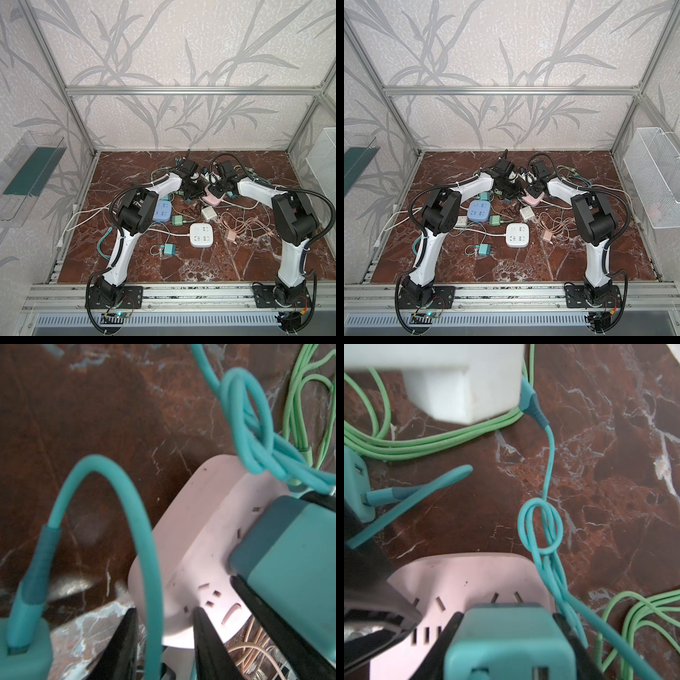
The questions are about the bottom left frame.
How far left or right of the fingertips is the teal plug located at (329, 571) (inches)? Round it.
right 2 inches
